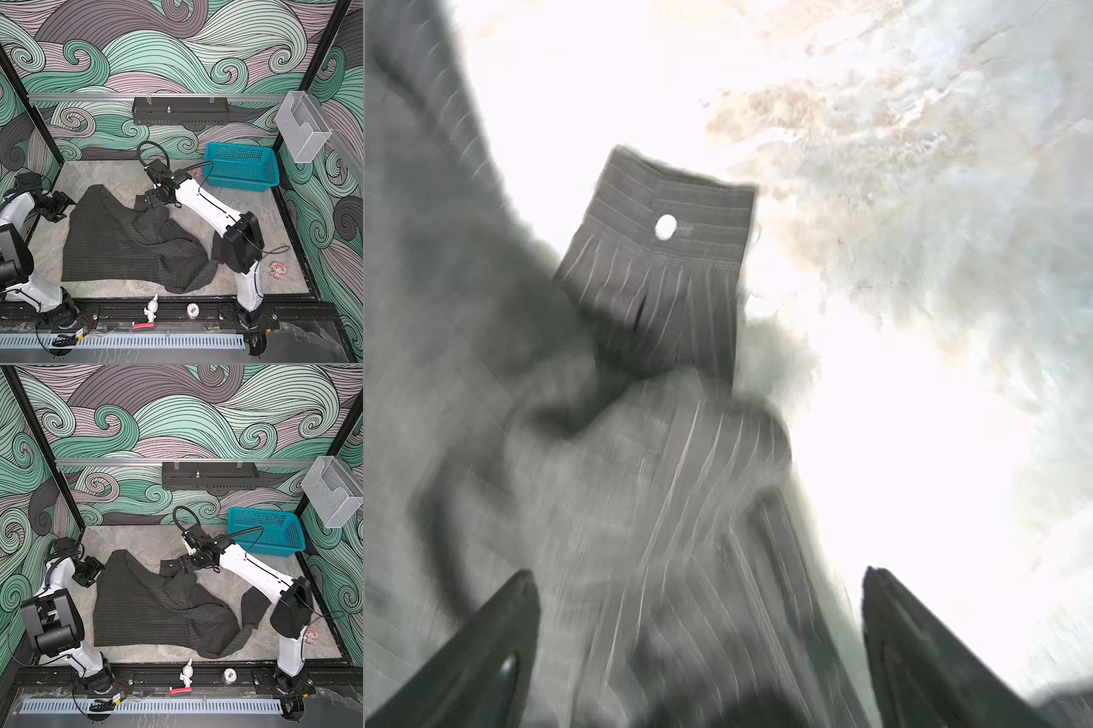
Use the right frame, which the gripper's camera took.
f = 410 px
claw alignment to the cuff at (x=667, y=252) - left: 1 cm and up: 3 cm
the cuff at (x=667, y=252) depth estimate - 26 cm
